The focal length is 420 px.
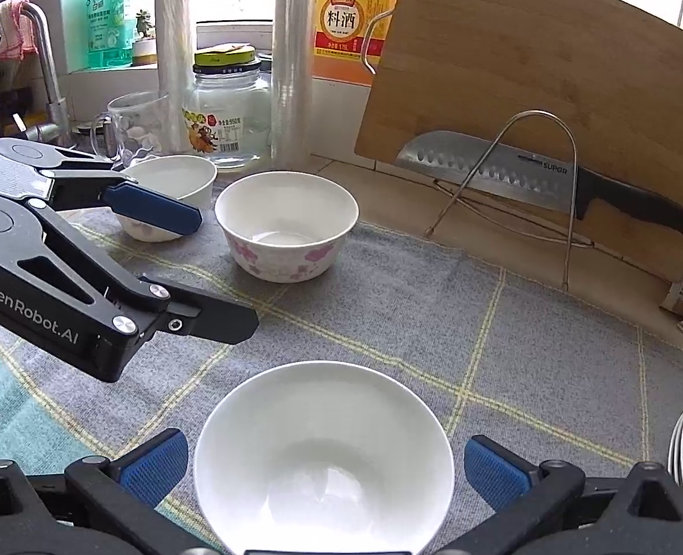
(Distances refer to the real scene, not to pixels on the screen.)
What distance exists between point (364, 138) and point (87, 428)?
13.69 inches

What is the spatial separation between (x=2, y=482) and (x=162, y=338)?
222 mm

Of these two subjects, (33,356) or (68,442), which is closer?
(68,442)

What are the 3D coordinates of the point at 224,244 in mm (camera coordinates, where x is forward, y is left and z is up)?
(362, 101, 30)

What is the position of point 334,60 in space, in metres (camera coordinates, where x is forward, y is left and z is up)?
(0.474, 0.007, 0.264)

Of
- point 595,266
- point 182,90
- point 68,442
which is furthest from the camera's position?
point 182,90

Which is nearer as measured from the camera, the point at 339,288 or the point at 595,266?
the point at 339,288

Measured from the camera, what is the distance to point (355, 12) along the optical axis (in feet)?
1.408

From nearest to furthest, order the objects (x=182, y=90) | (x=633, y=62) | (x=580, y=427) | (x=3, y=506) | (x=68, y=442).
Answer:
1. (x=3, y=506)
2. (x=68, y=442)
3. (x=580, y=427)
4. (x=633, y=62)
5. (x=182, y=90)

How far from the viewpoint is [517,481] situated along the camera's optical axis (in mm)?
85

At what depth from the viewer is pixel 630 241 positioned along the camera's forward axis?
1.077 ft

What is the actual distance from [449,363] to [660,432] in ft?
0.586

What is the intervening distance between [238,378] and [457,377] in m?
0.142

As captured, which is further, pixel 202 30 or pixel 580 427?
pixel 202 30

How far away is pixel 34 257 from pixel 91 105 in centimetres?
76.6

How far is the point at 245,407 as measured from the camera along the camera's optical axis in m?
0.189

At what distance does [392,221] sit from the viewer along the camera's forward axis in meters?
0.424

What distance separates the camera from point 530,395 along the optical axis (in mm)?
264

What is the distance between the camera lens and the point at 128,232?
1.154 ft

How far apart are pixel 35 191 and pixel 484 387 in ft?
0.903

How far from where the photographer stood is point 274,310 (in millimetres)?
308

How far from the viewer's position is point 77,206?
0.610ft

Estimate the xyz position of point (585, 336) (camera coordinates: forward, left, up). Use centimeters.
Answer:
(31.6, -20.4, -4.3)
